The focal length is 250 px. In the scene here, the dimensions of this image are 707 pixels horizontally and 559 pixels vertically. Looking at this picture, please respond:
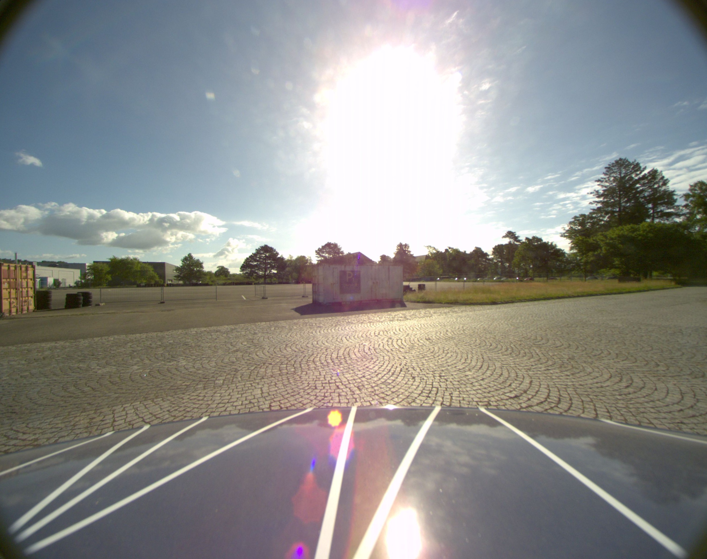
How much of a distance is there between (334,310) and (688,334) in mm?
12743

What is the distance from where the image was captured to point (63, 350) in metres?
6.80

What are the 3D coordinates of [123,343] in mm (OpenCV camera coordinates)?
(-6846, 1800, 7355)

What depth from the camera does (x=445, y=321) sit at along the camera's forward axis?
997 cm

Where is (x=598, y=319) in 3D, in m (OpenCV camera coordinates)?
(9.63, 1.48, 9.84)

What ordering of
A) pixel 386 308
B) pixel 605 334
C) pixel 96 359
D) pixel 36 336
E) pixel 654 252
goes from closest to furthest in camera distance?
pixel 96 359 < pixel 605 334 < pixel 36 336 < pixel 386 308 < pixel 654 252

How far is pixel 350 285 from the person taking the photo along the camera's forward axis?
633 inches

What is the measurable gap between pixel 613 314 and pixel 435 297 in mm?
9243

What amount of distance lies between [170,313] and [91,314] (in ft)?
12.7

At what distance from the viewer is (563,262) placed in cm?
5915

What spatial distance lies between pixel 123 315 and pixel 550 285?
36584 millimetres

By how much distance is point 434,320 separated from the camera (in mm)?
10550

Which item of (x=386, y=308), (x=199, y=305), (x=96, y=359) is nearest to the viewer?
(x=96, y=359)

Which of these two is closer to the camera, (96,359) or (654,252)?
(96,359)

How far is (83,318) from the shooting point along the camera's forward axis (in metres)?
12.0

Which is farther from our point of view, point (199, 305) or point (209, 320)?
point (199, 305)

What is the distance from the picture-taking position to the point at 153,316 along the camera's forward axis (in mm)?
12209

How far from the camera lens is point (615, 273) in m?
52.0

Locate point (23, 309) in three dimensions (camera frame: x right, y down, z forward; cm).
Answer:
(-1714, 140, 1283)

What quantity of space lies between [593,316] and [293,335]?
12549 mm

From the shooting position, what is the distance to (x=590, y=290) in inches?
966

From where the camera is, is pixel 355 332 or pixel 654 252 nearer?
pixel 355 332

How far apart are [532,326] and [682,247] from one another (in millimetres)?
57241
